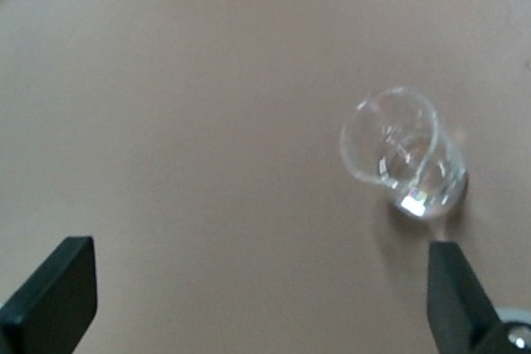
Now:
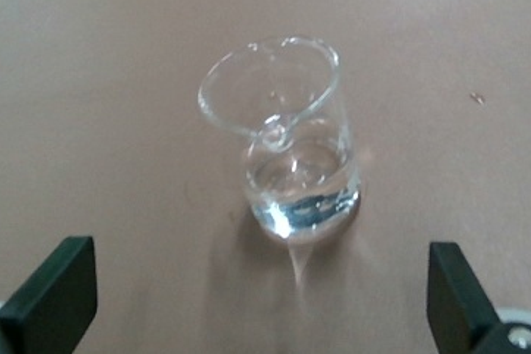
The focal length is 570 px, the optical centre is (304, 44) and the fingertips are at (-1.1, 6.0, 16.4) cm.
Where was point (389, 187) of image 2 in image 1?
[484, 157]
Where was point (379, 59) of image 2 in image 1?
[442, 44]
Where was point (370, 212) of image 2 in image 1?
[477, 180]
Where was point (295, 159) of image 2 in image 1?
[409, 155]
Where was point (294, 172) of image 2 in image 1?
[411, 164]
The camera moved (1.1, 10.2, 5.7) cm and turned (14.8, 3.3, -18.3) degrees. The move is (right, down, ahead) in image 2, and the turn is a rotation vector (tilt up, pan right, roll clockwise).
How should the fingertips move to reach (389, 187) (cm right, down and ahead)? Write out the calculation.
Match in image 1: (484, 157)
Lens distortion: small
Corrected for the turn = (484, 157) rotated by (-14.8, -3.3, 18.3) degrees = (393, 369)
Shift in y = 369 - 187 = 182 px
Pixels from centre = 369 - 44 = 325 px
Depth = (focal length × move down - pixels from centre × move ahead) / shift = (570 × 10.2 - 325 × 5.7) / 182 = (5814 - 1852.5) / 182 = 3961.5 / 182 = 21.8 cm
Right of the camera = (x - centre x) × depth / focal length = (389 - 304) × 21.8 / 570 = 3.3 cm
Down from the camera = (y - centre y) × depth / focal length = (187 - 44) × 21.8 / 570 = 5.5 cm
Offset = (right, down, depth) - fingertips = (3.3, 5.5, 21.8) - (-1.1, 6.0, 16.4) = (4.4, -0.5, 5.4) cm
Between the fingers? no
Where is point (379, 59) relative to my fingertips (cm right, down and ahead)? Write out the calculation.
Match in image 1: (442, 44)
Lens distortion: small
Corrected for the turn = (442, 44) rotated by (-14.8, -3.3, 18.3) degrees = (382, 231)
Shift in y = 231 - 59 = 172 px
Pixels from centre = 231 - 44 = 187 px
Depth = (focal length × move down - pixels from centre × move ahead) / shift = (570 × 10.2 - 187 × 5.7) / 172 = (5814 - 1065.9) / 172 = 4748.1 / 172 = 27.6 cm
Right of the camera = (x - centre x) × depth / focal length = (379 - 304) × 27.6 / 570 = 3.6 cm
Down from the camera = (y - centre y) × depth / focal length = (59 - 44) × 27.6 / 570 = 0.7 cm
Offset = (right, down, depth) - fingertips = (3.6, 0.7, 27.6) - (-1.1, 6.0, 16.4) = (4.7, -5.3, 11.2) cm
Between the fingers? no
